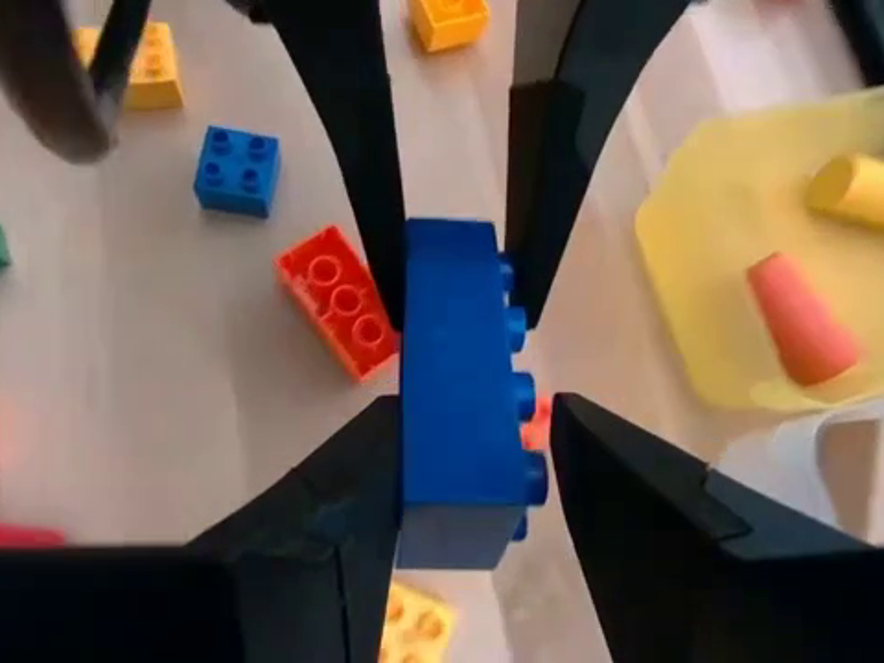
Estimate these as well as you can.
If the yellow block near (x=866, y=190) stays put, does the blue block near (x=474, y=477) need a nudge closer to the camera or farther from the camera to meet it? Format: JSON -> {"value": "farther"}
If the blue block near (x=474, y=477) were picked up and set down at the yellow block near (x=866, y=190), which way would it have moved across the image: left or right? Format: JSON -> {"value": "right"}
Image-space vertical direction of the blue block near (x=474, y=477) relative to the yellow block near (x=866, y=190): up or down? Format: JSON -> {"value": "down"}
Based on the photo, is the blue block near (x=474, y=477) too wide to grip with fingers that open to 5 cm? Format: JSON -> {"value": false}
